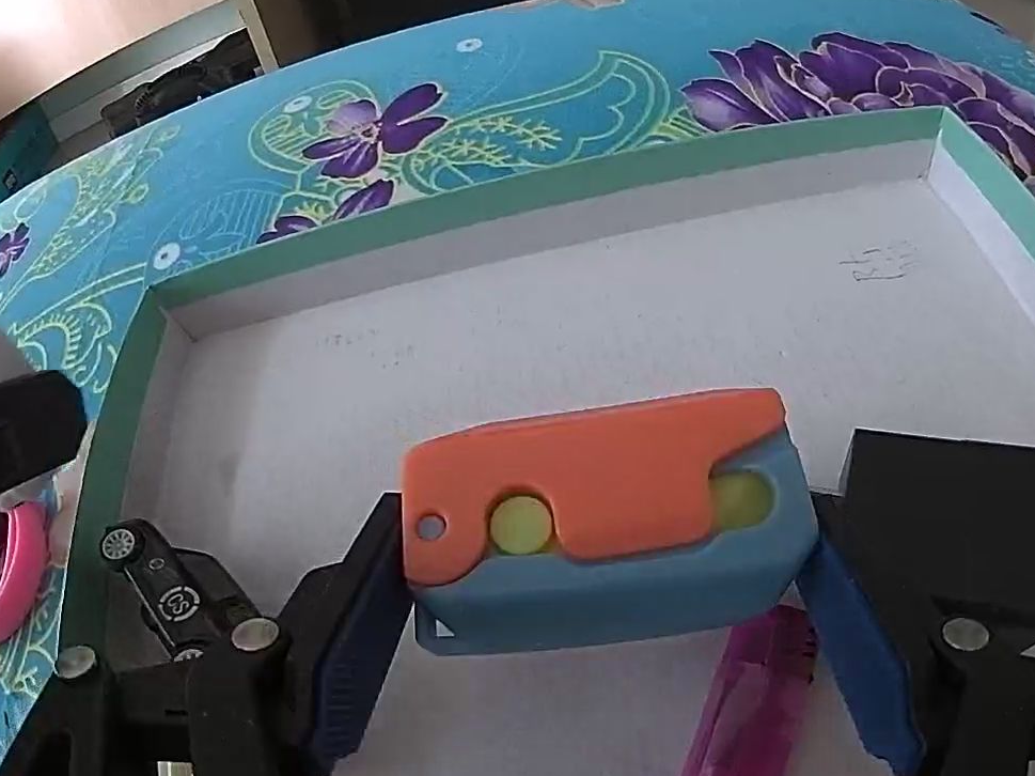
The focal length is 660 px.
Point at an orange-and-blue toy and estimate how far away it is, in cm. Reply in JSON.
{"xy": [644, 518], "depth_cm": 10.1}
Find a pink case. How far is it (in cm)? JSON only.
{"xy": [733, 722], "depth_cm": 11.2}
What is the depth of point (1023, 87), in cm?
25.4
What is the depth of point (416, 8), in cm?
107.3
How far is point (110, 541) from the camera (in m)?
0.125
